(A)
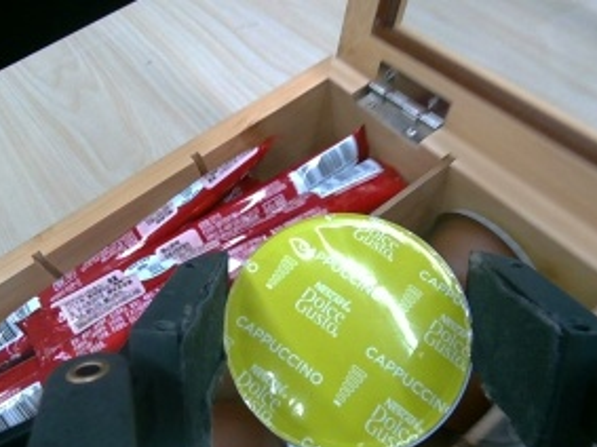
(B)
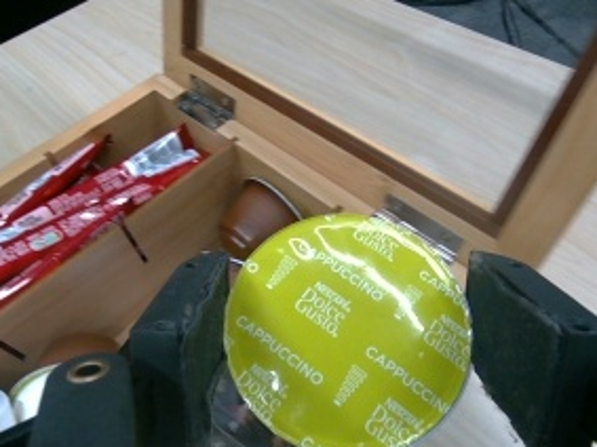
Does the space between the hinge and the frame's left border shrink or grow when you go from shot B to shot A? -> grow
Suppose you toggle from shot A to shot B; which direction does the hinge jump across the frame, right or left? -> left
